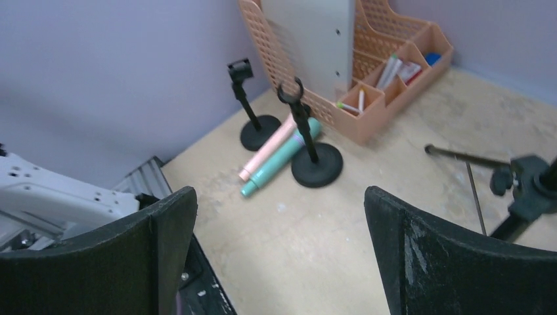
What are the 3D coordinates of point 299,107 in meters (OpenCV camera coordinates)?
(0.026, -0.092, 0.478)

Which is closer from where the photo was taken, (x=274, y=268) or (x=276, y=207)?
(x=274, y=268)

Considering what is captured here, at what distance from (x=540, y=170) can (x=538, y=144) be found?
1.180ft

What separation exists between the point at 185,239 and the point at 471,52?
75.1 cm

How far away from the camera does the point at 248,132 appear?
2.381 feet

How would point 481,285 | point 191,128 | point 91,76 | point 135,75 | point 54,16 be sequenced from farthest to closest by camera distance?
point 191,128 > point 135,75 > point 91,76 > point 54,16 > point 481,285

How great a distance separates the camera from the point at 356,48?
0.747m

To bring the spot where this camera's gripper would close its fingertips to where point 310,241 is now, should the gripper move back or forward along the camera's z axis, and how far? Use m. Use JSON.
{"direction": "forward", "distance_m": 0.382}

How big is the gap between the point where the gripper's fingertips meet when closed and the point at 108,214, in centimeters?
41.3

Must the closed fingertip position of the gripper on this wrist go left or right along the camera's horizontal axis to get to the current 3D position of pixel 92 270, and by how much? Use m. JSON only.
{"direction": "left", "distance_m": 0.045}

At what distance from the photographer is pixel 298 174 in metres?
0.608

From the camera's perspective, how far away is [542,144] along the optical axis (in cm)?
50.8

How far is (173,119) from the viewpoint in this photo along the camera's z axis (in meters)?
0.758

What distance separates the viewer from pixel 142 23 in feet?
1.957

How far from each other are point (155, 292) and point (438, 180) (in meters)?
0.541

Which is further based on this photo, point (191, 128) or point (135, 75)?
point (191, 128)

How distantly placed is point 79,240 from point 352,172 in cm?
54.8

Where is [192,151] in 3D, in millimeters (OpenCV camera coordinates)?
(-247, -30, 774)

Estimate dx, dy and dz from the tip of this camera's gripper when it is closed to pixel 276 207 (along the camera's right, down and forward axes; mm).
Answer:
(-14, 78, 447)

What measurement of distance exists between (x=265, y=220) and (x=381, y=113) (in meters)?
0.332

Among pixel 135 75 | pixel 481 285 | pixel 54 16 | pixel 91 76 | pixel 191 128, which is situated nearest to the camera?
pixel 481 285

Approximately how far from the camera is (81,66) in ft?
1.905

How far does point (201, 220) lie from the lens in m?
0.632

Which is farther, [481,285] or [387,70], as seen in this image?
[387,70]

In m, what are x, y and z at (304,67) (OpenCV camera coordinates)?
(0.048, -0.219, 0.662)

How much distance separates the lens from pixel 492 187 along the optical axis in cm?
26.0

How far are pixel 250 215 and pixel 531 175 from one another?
0.468 metres
